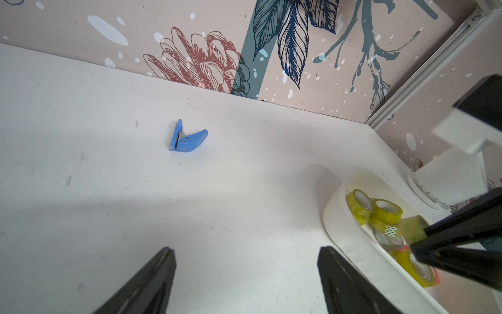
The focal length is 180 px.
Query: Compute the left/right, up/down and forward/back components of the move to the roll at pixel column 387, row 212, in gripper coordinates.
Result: 24.9 centimeters to the right, then 14.0 centimeters down, then 17.2 centimeters forward
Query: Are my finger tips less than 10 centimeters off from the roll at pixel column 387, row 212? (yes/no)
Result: no
